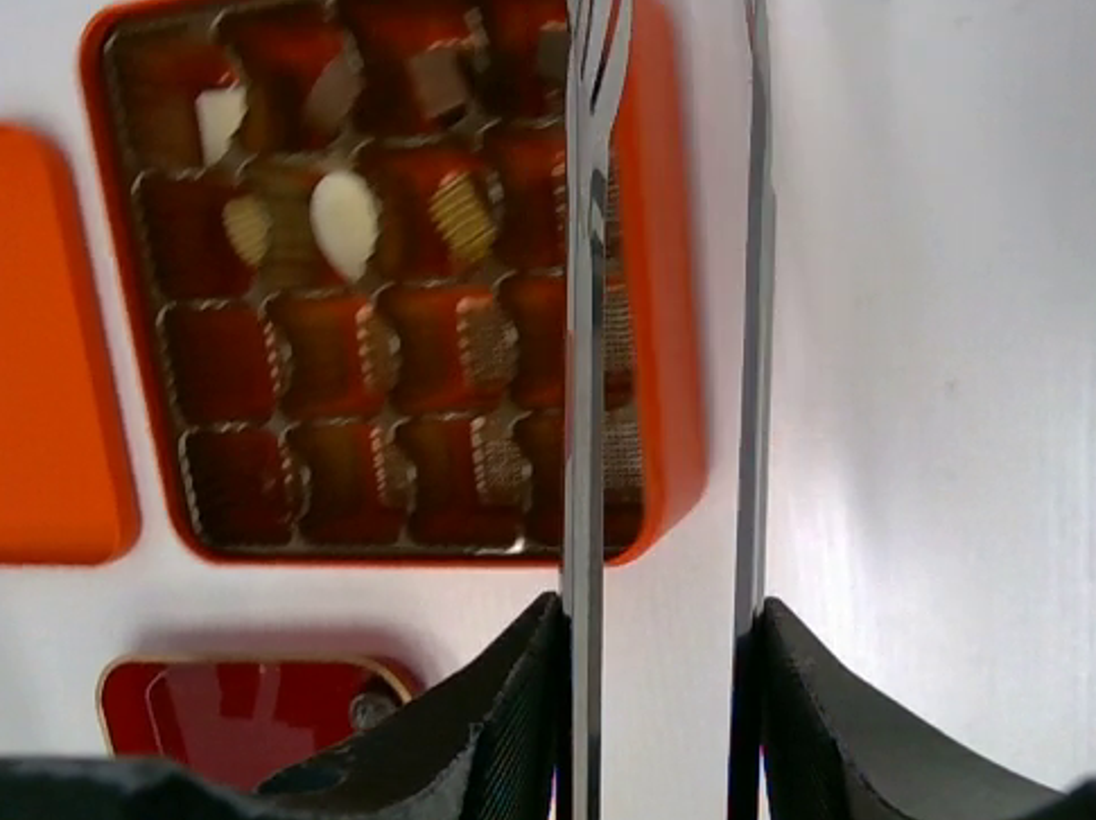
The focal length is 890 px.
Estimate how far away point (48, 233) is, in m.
0.36
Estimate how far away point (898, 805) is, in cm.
6.6
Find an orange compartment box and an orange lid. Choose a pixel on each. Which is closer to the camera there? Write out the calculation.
Orange compartment box: at (335, 147), depth ≈ 28.5 cm
Orange lid: at (44, 493), depth ≈ 39.3 cm
Comparison: 28.5 < 39.3
Closer: orange compartment box
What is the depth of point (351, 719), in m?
0.36
